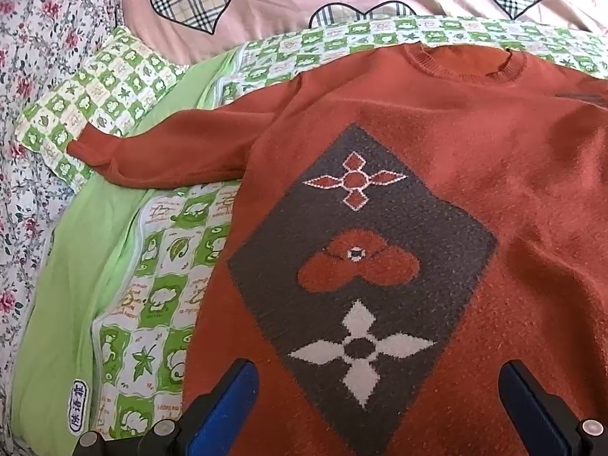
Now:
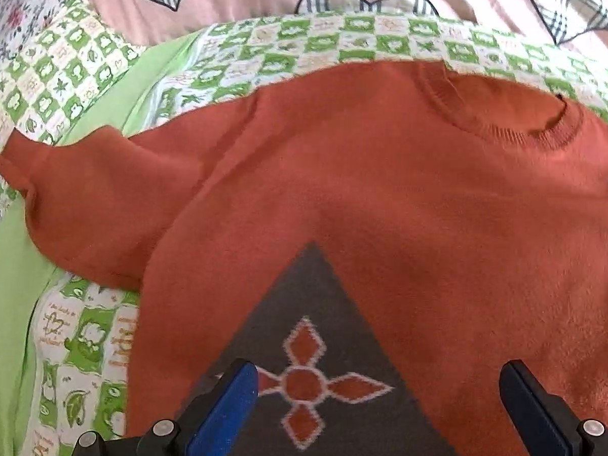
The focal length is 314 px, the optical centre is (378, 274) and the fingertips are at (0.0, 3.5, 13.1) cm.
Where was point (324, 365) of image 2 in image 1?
[366, 170]
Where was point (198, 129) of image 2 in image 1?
[262, 100]
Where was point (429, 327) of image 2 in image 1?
[429, 153]
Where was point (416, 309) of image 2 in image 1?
[418, 145]
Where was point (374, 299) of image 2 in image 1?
[393, 141]
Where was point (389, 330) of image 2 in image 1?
[404, 153]
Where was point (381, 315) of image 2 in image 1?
[398, 148]
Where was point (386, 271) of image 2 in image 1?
[399, 130]
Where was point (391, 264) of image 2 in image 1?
[401, 127]
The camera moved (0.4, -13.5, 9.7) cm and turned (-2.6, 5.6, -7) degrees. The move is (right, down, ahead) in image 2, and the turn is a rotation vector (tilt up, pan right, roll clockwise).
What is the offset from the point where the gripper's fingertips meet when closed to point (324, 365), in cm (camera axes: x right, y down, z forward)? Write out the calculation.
In image 1: (366, 170)
Lens distortion: small
Corrected for the turn = (366, 170) rotated by (2.6, -5.6, 7) degrees = (349, 151)
Shift in y = 151 - 365 = -214 px
Pixels from centre = 151 - 274 = -123 px
Depth = (focal length * move down - pixels from centre * move ahead) / shift = (314 * (-13.5) - (-123) * 9.7) / (-214) = (-4239 - (-1193.1)) / (-214) = -3045.9 / (-214) = 14.2 cm
Right of the camera ~ -2.6 cm
Down from the camera ~ 4.3 cm
From the fingertips = (right, down, depth) - fingertips = (-2.6, 4.3, 14.2) - (0.0, 3.5, 13.1) = (-2.6, 0.8, 1.1) cm
Is that point where the fingertips would close? maybe
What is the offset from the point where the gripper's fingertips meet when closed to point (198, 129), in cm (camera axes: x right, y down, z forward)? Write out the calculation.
In image 1: (262, 100)
Lens distortion: too large to triangulate
Depth ~ 23.0 cm
Right of the camera ~ -16.4 cm
Down from the camera ~ -13.2 cm
From the fingertips = (right, down, depth) - fingertips = (-16.4, -13.2, 23.0) - (0.0, 3.5, 13.1) = (-16.4, -16.7, 9.9) cm
Is that point where the fingertips would close? no
